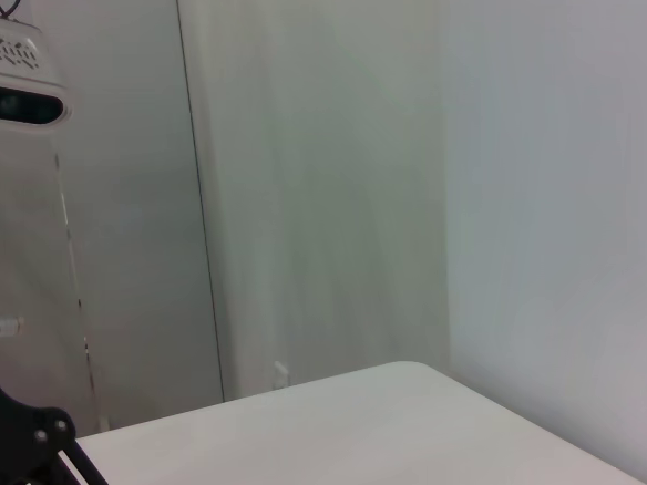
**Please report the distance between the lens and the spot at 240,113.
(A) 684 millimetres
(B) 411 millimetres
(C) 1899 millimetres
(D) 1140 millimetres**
(D) 1140 millimetres

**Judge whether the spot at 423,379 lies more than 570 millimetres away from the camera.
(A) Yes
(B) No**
(A) Yes

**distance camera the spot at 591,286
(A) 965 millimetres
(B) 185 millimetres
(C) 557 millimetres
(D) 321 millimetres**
(C) 557 millimetres

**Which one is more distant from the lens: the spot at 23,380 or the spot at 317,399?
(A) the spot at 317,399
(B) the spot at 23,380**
(B) the spot at 23,380

